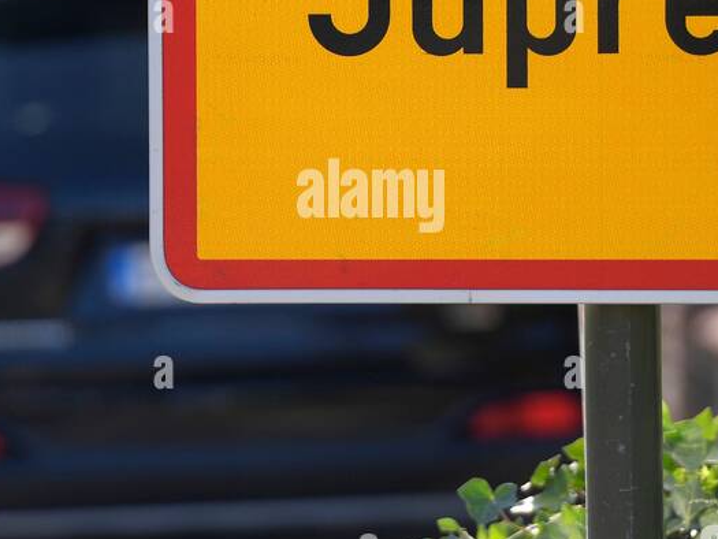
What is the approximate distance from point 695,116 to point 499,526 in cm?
87

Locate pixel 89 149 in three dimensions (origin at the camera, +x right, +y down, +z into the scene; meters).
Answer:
(-0.64, -0.28, 5.84)

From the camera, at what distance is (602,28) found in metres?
2.75

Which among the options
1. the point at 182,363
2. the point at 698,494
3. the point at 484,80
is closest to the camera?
the point at 484,80

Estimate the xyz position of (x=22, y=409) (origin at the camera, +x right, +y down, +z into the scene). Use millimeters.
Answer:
(-784, 326, 5775)

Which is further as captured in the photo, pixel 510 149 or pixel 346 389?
pixel 346 389

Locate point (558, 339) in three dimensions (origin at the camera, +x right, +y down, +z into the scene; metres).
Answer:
(0.47, 0.17, 5.84)

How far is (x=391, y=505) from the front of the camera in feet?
19.0

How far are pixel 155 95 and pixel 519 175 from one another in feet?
1.38

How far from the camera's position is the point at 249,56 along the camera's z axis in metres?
2.78

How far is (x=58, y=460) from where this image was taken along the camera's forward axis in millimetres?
5747

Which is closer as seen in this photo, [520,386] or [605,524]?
[605,524]

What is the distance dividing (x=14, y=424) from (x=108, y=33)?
99 centimetres

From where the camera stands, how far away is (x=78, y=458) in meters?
5.74

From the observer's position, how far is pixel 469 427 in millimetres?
5821

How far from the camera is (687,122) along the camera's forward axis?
275 cm

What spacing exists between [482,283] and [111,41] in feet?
11.1

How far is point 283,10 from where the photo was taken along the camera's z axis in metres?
2.77

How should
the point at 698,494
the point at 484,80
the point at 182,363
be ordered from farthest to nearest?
the point at 182,363, the point at 698,494, the point at 484,80

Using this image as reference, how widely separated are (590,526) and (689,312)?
24.6 feet

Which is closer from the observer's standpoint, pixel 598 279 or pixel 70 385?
pixel 598 279

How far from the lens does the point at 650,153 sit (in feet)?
9.06

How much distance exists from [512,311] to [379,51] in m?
3.14
